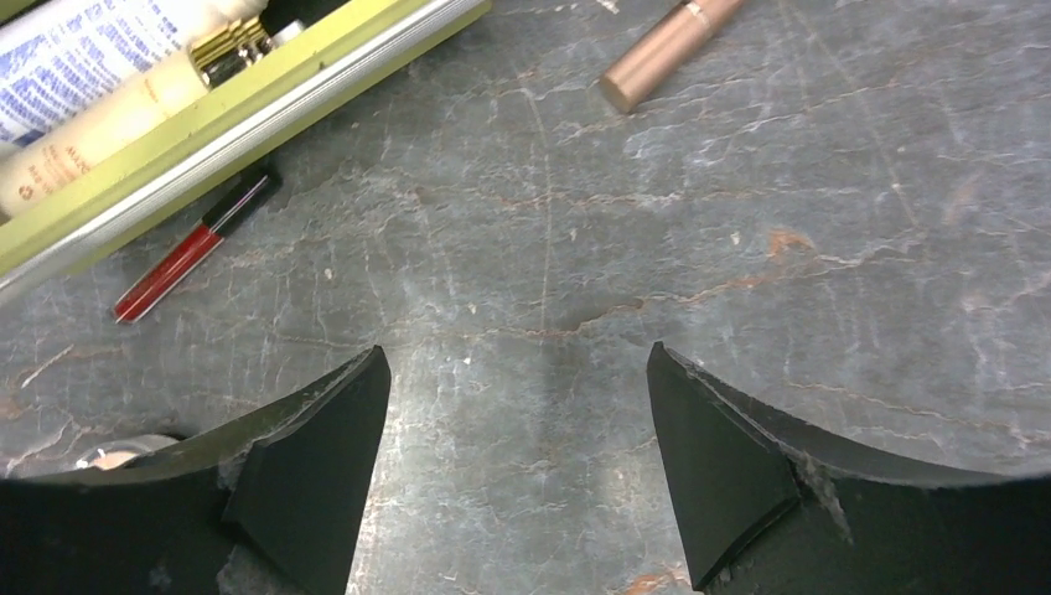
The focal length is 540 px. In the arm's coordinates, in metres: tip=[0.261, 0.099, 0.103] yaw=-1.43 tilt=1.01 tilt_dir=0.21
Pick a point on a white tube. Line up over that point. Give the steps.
White tube: pixel (78, 44)
Where the gripper would land: (542, 361)
Offset right in the image ≈ -0.186 m
Offset up in the image ≈ 0.129 m
Image right, in the arm's axes = (cos(yaw), sin(yaw)) = (cos(-1.43), sin(-1.43)) = (0.140, -0.990)
Image up, in the arm's axes = (-sin(yaw), cos(yaw)) = (0.990, 0.140)
Move = offset right × image right + offset up × image up = -0.186 × (0.140, -0.990) + 0.129 × (0.990, 0.140) = (0.102, 0.202) m
Goal = tip + move = (0.261, 0.099) + (0.102, 0.202) = (0.363, 0.301) m
Length of the move = √(0.102² + 0.202²) = 0.226 m
Lined up to begin with (within 0.02 m)? 0.226 ≥ 0.02, so no
